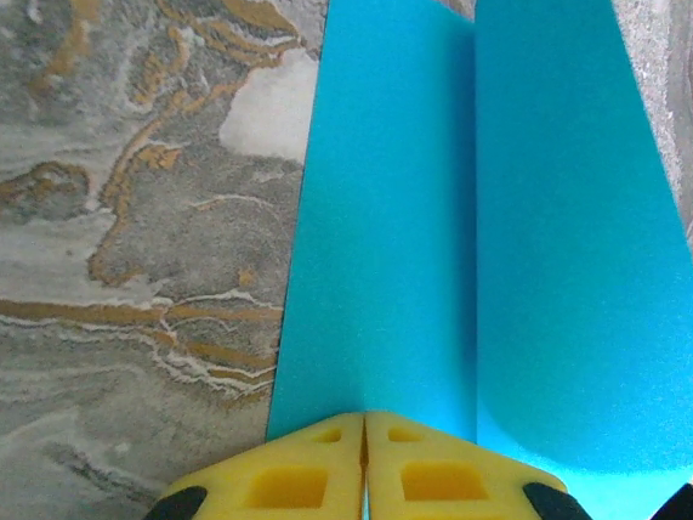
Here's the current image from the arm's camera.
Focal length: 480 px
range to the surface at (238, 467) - 6.9 centimeters
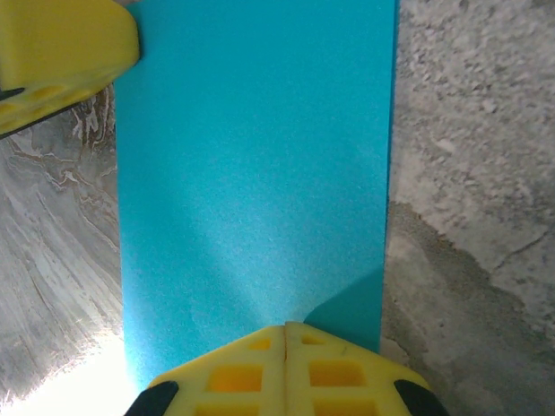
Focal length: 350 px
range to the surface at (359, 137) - 7.4 centimeters
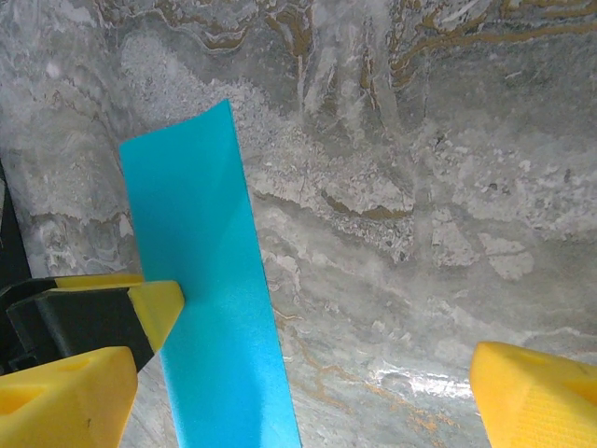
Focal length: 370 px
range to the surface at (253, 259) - 18.6 centimeters
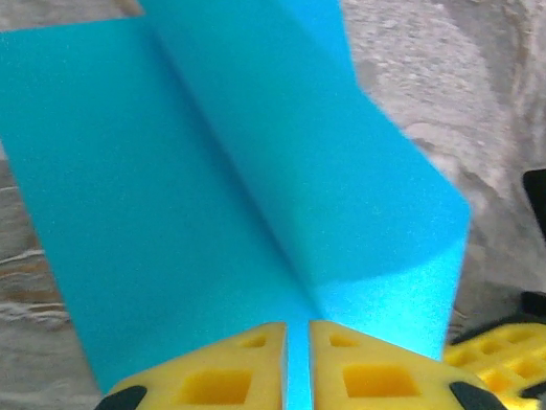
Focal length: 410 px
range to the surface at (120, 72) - 9.5 centimeters
